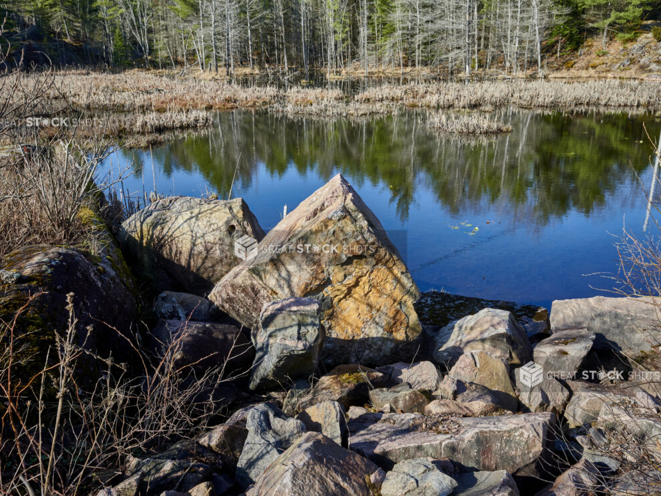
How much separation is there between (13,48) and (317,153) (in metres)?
37.4

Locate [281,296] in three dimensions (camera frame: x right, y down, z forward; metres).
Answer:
(-0.46, 0.46, 4.65)

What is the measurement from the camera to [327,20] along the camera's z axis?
45473 mm

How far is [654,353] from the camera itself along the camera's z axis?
158 inches

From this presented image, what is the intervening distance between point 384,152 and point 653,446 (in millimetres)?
13232

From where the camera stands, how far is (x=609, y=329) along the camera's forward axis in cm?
471

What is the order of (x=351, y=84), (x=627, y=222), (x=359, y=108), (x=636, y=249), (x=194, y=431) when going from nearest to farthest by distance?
(x=194, y=431)
(x=636, y=249)
(x=627, y=222)
(x=359, y=108)
(x=351, y=84)

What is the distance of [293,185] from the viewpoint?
40.1 feet

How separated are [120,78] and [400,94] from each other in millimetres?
17936

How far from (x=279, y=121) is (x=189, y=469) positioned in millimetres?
19009

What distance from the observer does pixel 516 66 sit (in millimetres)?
37656

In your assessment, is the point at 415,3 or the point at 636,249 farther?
the point at 415,3

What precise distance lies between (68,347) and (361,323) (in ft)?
10.1

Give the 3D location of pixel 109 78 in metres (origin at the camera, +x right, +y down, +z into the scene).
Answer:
(-13.63, -10.42, 29.87)

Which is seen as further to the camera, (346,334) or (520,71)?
(520,71)

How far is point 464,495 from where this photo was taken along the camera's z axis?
2340 millimetres

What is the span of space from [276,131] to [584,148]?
34.4 feet

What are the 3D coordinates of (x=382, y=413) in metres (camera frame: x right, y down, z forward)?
(0.35, 1.13, 3.35)

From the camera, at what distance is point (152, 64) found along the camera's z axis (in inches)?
1998

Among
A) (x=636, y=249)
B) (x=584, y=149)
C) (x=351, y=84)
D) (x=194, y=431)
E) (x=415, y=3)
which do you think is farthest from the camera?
(x=415, y=3)

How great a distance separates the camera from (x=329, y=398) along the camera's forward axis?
3.55 m

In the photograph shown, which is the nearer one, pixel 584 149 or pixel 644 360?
pixel 644 360

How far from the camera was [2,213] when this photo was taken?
172 inches
